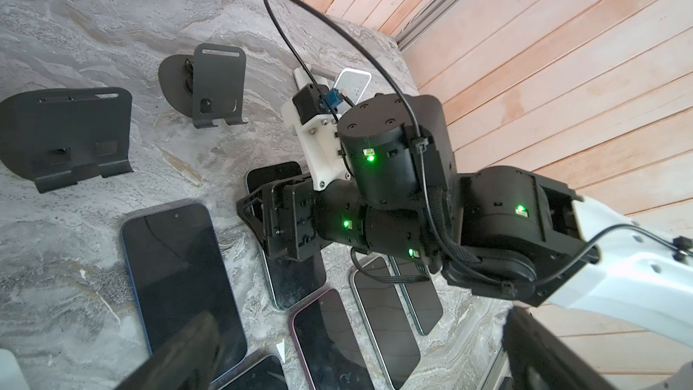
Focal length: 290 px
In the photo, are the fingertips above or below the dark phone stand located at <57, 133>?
below
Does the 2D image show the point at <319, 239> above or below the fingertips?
above
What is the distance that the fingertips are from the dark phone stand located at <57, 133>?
232 mm
